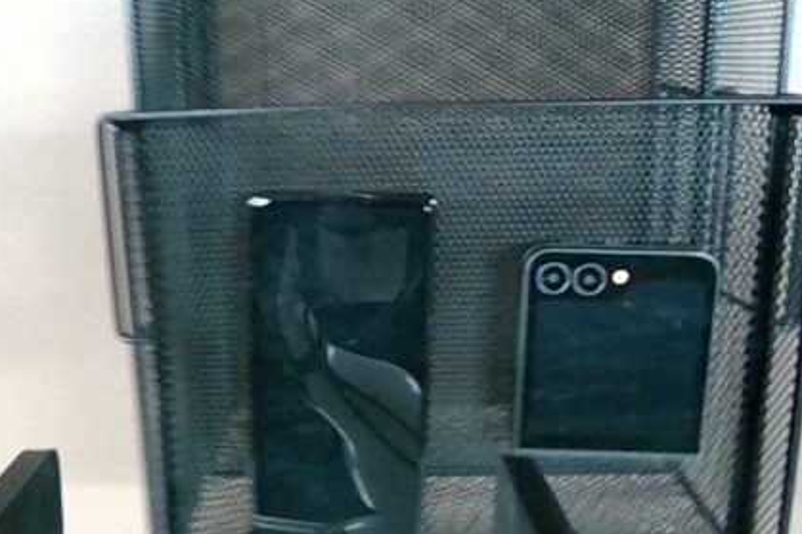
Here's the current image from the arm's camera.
Along the gripper's pointing direction, the long slim black phone seen at (339,381) lies ahead of the fingertips by 0.12 meters.
Distance from the fingertips to the small squarish black phone seen at (619,351): 0.17 meters.
